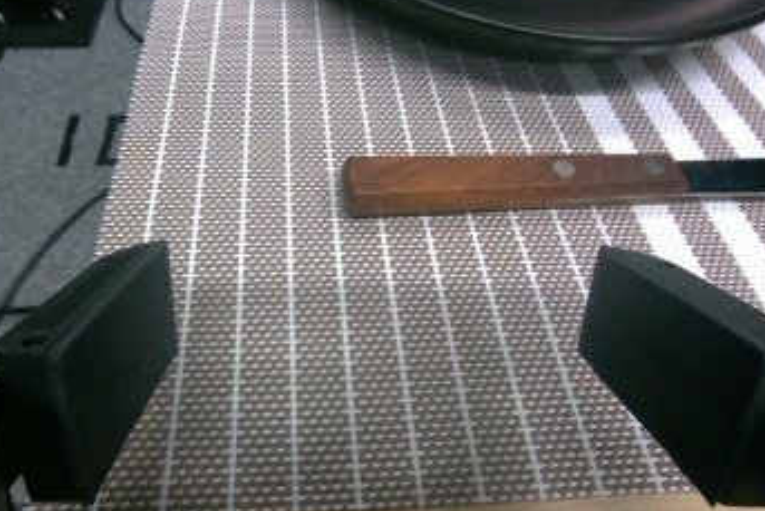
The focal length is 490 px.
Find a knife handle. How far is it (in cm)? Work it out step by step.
Position in the image: (514, 181)
Edges: (514, 157), (515, 206)
Size in the image = √((515 − 514)² + (206 − 157)²) = 49 px
Physical size ≈ 1.4 cm
Depth = focal length × physical size ÷ size in the image = 490 × 1.4 ÷ 49 = 14.0 cm
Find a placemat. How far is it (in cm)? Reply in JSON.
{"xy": [308, 320], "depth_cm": 12.3}
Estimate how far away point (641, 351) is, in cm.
8.1
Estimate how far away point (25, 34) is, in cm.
125.8
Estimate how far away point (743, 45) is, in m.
0.193
